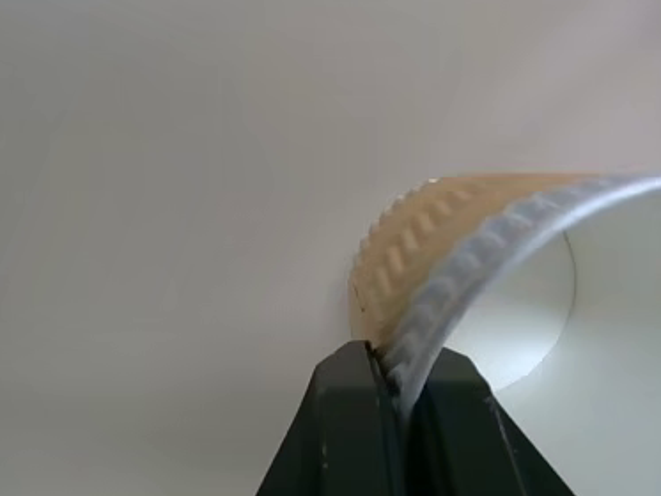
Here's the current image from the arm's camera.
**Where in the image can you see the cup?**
<633, 365>

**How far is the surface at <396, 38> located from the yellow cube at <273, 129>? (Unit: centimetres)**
Yellow cube not visible

